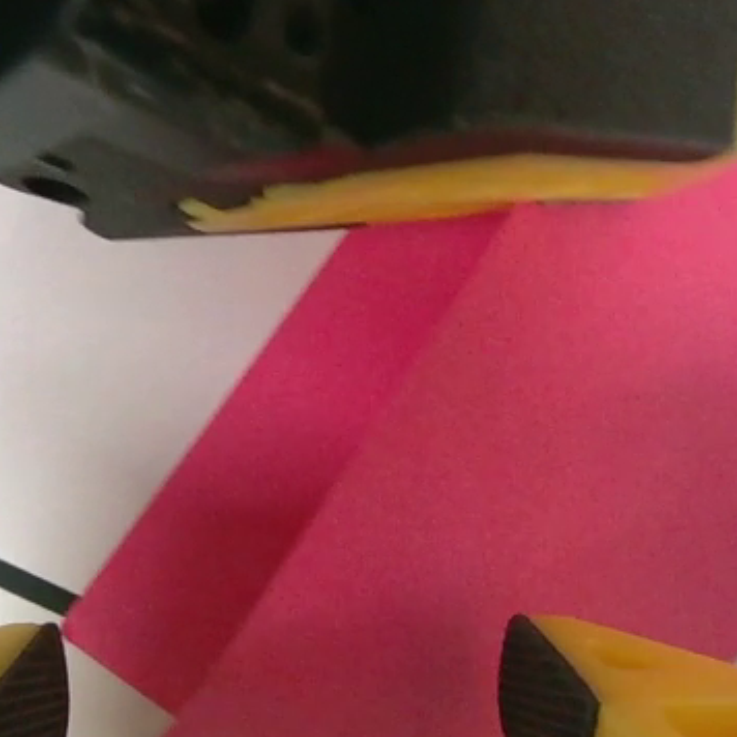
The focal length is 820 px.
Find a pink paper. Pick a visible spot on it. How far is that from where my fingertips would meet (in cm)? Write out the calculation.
Where the fingertips would meet: at (284, 664), depth ~ 9.3 cm
Pink paper: at (187, 576), depth ~ 13.3 cm
Ahead = object depth - fingertip depth = 13.3 - 9.3 = 4.0 cm
Right of the fingertips ~ -1.5 cm
Down from the fingertips ~ 0.0 cm
Total distance = sqrt(ahead**2 + right**2 + down**2) = sqrt(4.0**2 + (-1.5)**2 + 0.0**2) = 4.3 cm
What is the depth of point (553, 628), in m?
0.083
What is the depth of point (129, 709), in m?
0.128
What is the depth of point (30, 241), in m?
0.143
